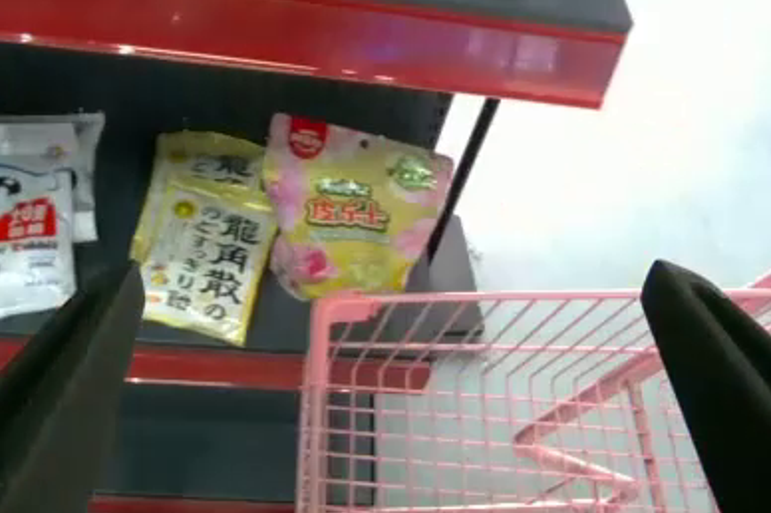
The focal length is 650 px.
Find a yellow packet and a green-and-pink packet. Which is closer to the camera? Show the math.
Yellow packet: pixel (211, 247), depth: about 71.6 cm
Green-and-pink packet: pixel (352, 207), depth: about 62.5 cm
Depths: 62.5 < 71.6
Closer: green-and-pink packet
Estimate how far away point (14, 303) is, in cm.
66.7
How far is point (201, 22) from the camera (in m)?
0.34
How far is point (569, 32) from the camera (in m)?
0.35
